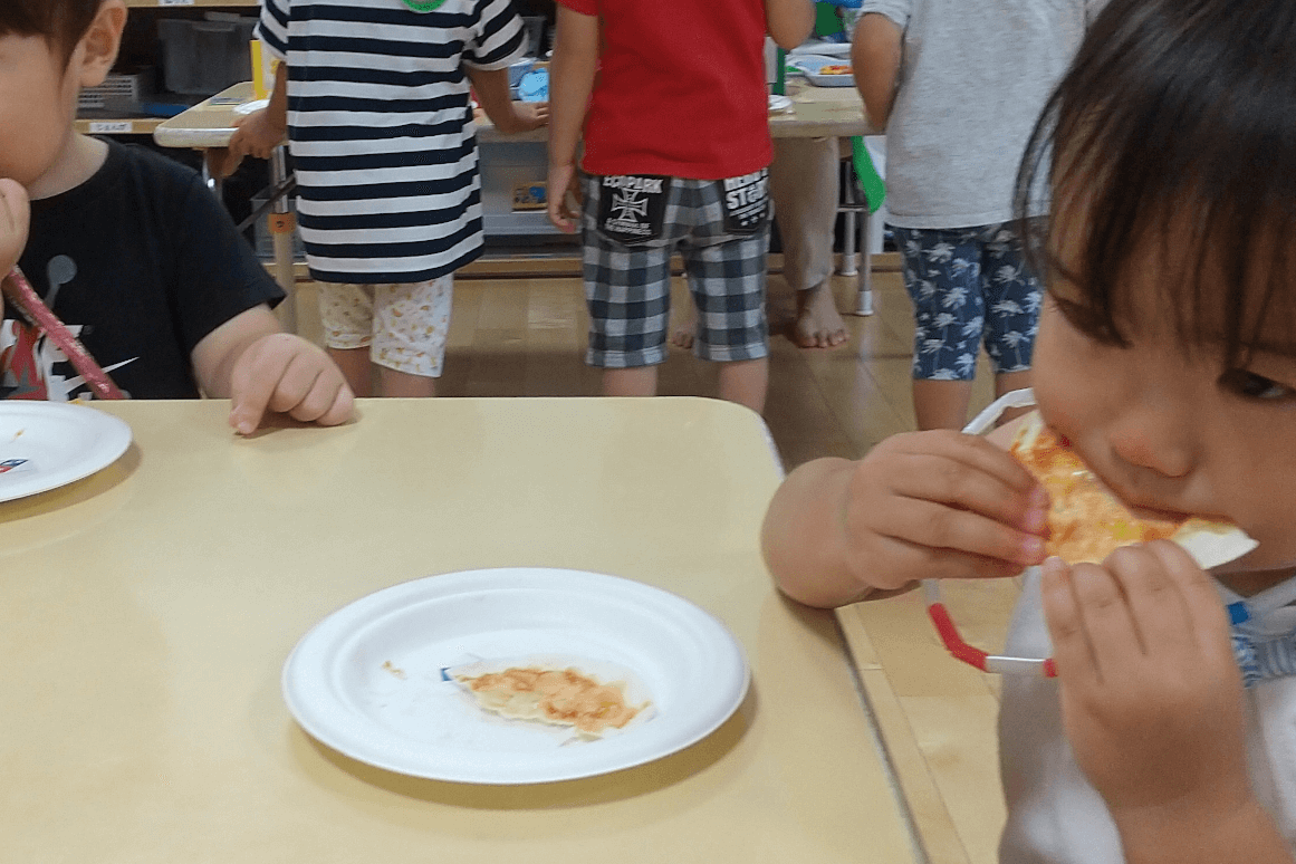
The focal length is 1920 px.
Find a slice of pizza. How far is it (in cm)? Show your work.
Position in the image: (1104, 511)
Edge pixels: (1010, 453), (1231, 558)
Size in pixels = √((1231 − 1010)² + (558 − 453)²) = 245 px
Physical size ≈ 7.6 cm
Depth = focal length × physical size ÷ size in pixels = 1920 × 7.6 ÷ 245 = 59.6 cm
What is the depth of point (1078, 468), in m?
0.61
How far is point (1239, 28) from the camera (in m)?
0.55
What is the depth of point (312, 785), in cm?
54.1
